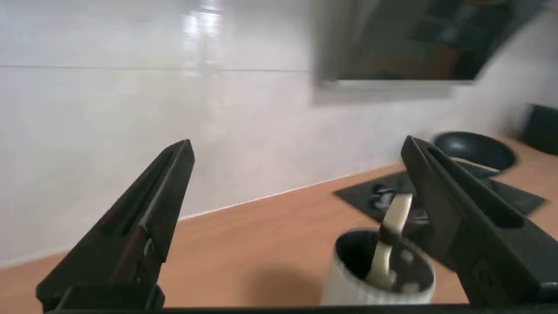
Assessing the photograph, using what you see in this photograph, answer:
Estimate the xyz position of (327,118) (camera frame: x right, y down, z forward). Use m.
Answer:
(0.163, -0.137, 0.945)

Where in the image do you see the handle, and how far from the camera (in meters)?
[394, 228], 0.372 meters

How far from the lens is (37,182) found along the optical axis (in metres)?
0.561

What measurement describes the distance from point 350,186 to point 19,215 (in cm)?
94.7

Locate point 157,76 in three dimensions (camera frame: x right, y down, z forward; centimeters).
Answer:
(-26.0, -17.8, 60.6)

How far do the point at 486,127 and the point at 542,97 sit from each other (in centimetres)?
65.9

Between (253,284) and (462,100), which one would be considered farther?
(462,100)

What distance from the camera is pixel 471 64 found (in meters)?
1.061

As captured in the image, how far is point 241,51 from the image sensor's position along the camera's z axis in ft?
2.260

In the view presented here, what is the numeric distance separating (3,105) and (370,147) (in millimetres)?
1088

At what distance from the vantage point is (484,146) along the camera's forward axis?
113.6 centimetres

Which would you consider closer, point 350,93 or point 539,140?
point 350,93

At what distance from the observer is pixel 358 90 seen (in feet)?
3.126

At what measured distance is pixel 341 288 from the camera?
1.243ft

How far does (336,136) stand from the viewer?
1.011 m

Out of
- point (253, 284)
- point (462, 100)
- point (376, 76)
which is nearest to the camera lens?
point (253, 284)

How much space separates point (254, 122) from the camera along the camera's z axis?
0.791 meters

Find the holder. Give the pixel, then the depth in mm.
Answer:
[349,290], 368 mm

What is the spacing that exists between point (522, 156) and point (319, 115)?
4.127 ft
